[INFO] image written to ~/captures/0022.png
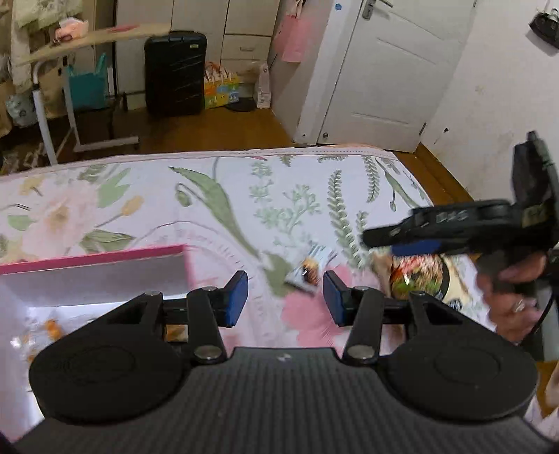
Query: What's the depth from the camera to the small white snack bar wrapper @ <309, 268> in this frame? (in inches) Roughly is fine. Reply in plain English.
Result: Its depth is about 13 inches.
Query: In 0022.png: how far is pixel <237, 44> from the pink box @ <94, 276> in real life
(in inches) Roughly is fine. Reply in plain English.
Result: I get 68 inches.
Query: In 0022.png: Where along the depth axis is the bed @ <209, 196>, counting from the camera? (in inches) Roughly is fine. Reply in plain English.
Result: It's roughly 18 inches from the lens.
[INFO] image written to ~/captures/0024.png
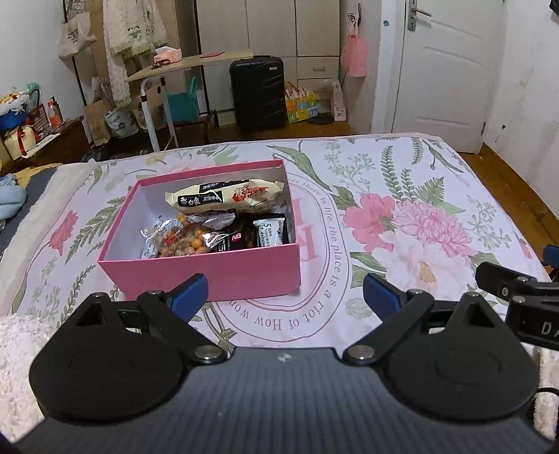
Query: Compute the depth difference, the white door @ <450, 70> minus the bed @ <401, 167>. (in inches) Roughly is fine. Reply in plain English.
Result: By about 23 inches.
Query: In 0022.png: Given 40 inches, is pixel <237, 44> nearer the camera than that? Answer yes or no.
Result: No
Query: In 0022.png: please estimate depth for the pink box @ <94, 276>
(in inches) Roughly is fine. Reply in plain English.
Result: Close to 9 inches.
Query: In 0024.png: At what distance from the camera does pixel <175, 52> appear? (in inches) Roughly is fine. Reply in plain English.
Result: That's 41 inches.
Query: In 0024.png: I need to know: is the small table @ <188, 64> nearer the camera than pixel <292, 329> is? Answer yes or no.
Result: No
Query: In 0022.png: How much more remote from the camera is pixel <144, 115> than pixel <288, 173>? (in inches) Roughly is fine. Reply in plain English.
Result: Depth difference is 35 inches.
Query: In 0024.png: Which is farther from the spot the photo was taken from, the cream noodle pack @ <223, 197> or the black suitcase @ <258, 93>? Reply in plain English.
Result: The farther one is the black suitcase.
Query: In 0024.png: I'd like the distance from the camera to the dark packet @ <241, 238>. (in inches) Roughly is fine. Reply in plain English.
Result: About 16 inches.
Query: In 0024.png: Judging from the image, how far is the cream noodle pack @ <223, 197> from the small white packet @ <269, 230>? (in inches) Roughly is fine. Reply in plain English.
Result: Roughly 3 inches.
